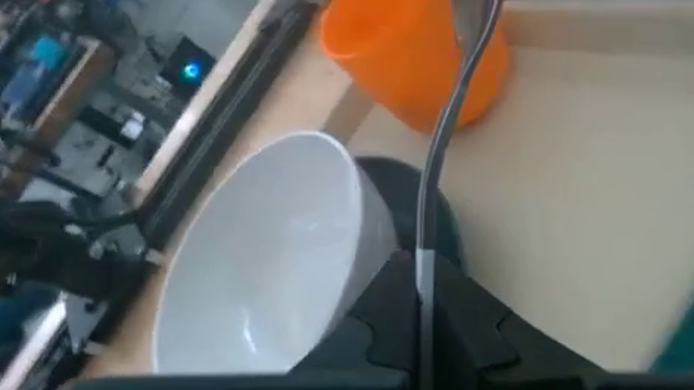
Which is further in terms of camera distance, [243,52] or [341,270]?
[243,52]

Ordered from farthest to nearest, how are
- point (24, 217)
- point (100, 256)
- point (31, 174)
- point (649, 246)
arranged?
point (31, 174) > point (100, 256) > point (24, 217) > point (649, 246)

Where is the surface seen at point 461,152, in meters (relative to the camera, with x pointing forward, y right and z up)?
(0.279, 0.069, 0.025)

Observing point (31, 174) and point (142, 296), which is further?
point (31, 174)

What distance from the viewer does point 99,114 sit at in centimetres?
271.2

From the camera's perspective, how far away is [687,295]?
0.565 feet

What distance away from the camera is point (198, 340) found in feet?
0.882

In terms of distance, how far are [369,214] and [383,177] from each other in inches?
2.93

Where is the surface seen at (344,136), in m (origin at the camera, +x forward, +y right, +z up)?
(0.364, -0.001, 0.045)

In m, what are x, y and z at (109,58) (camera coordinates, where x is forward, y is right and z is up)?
(1.417, -0.686, 0.398)

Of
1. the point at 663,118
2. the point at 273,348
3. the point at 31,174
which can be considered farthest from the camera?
the point at 31,174

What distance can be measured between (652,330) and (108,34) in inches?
136.39

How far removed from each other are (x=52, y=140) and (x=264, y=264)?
1.341 meters

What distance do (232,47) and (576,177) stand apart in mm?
516

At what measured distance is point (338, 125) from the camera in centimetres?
36.3

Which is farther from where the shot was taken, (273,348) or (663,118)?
(273,348)

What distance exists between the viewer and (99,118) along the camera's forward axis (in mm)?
2716

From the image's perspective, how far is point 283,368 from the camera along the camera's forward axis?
0.874ft

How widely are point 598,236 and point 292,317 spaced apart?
0.565 feet

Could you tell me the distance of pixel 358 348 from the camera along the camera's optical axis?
0.201 feet

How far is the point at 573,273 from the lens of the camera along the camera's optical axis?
8.08 inches

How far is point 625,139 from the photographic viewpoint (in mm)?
217

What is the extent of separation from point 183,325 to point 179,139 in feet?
1.287
